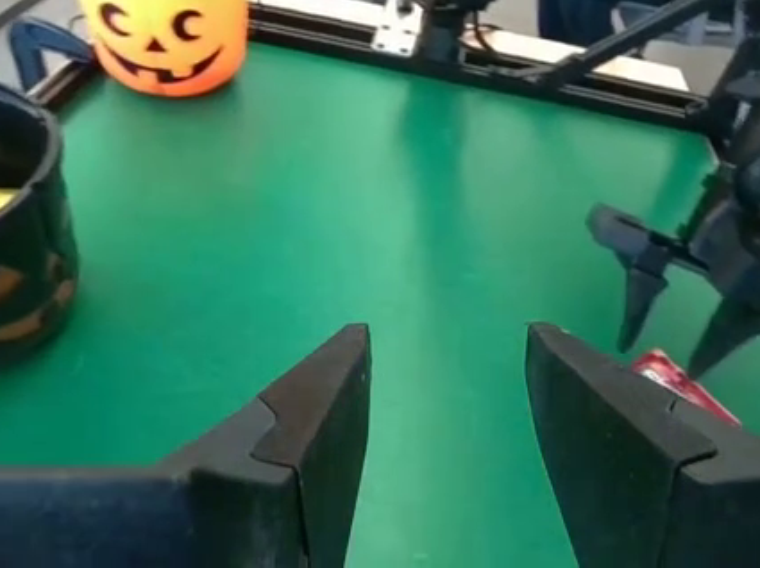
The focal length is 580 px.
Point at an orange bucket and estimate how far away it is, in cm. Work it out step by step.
Pixel: (161, 13)
Edge pixels: (83, 10), (247, 10)
Size in the image = 247 - 83 = 164 px
Physical size ≈ 15.0 cm
Distance = focal length × physical size / size in the image = 580 × 15.0 / 164 = 53.0 cm
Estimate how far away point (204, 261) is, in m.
0.467
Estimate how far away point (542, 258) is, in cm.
52.7
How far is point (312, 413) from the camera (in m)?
0.069
